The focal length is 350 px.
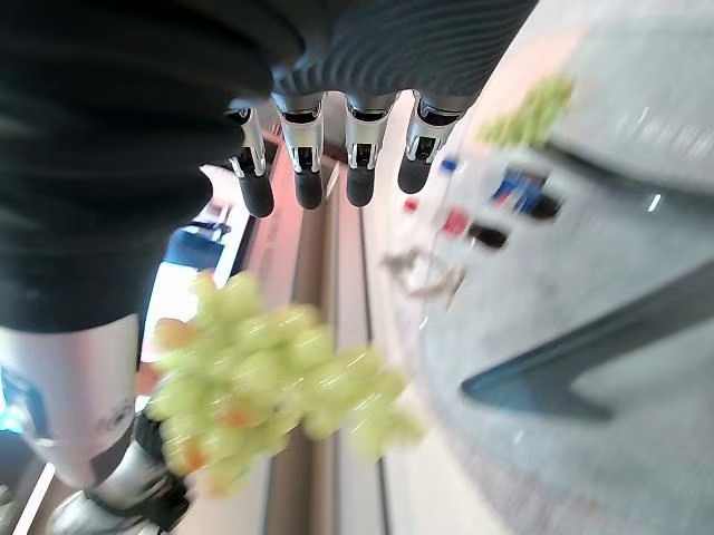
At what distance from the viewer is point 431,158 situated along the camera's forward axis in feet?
0.571

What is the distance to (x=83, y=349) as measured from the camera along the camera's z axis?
2.38 inches

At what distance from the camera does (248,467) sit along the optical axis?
6.06 inches

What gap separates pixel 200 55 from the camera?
4.5 centimetres

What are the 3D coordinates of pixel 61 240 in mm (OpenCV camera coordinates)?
(-36, -6, 46)

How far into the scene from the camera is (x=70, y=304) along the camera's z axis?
0.054 meters

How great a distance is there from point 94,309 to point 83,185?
0.072ft

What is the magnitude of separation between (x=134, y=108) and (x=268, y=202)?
0.136 meters

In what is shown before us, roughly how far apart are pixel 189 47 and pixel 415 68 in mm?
51

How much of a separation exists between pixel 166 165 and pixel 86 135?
0.010 meters

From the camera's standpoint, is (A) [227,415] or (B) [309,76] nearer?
(B) [309,76]

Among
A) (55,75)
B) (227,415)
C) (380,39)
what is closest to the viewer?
(55,75)

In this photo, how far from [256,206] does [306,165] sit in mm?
31

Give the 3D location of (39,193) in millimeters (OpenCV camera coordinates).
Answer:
(-36, -11, 43)

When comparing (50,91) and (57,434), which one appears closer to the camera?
(50,91)

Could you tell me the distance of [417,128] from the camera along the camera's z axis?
0.149m

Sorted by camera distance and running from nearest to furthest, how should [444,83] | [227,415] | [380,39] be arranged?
[380,39]
[444,83]
[227,415]

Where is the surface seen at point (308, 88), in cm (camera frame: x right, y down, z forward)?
(-0.8, -4.9, 8.8)

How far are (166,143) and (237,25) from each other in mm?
18

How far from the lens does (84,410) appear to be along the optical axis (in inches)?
2.77

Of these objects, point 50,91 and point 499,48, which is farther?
point 499,48

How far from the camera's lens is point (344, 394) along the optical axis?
149 mm

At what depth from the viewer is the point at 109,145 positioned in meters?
0.042
